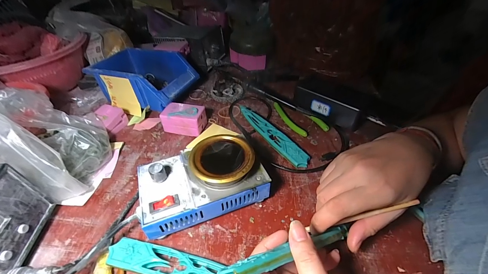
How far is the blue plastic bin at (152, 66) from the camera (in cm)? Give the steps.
Edge pixels: (82, 69), (196, 81)
True span ~ 23.7 cm
Span in pixels = sqrt((196 - 82)**2 + (81 - 69)**2) = 115 px
Focal length ~ 230 px
Distance from the camera = focal length * true span / span in pixels = 230 * 23.7 / 115 = 47.4 cm
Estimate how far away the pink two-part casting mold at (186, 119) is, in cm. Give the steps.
Edge pixels: (159, 116), (207, 122)
True span ~ 8.6 cm
Span in pixels = sqrt((207 - 159)**2 + (122 - 116)**2) = 48 px
Distance from the camera = focal length * true span / span in pixels = 230 * 8.6 / 48 = 41.2 cm
